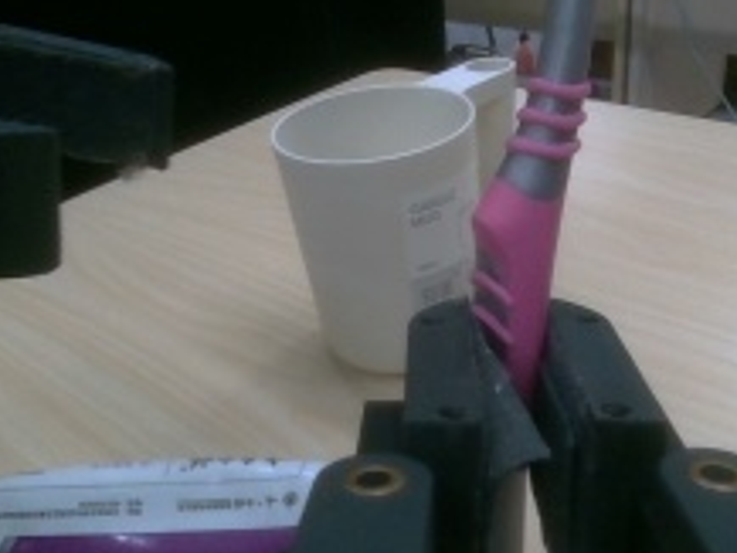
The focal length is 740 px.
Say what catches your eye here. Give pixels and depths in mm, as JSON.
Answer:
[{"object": "tube", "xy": [62, 524], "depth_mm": 221}, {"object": "white mug", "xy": [378, 225], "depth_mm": 254}, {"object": "toothbrush", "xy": [528, 225], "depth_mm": 74}]

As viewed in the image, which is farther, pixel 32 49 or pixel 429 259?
pixel 429 259

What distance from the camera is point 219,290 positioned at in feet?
1.199

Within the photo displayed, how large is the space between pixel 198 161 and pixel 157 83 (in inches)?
13.89

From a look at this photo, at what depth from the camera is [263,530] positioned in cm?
21.2

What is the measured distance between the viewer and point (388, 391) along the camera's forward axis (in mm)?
286

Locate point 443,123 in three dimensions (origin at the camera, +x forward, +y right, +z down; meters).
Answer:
(0.291, 0.030, -0.060)

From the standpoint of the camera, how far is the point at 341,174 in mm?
244

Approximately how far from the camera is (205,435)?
27.9cm

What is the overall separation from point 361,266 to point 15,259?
0.161 metres

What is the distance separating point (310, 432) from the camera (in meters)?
0.273

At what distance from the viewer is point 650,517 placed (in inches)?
2.70

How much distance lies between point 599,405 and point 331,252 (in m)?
0.201

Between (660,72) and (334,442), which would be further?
(660,72)

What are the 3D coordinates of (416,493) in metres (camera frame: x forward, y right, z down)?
(0.066, 0.004, 0.020)

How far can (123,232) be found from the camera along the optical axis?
1.405 feet

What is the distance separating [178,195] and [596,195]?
0.249 m

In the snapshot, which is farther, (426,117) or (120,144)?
(426,117)
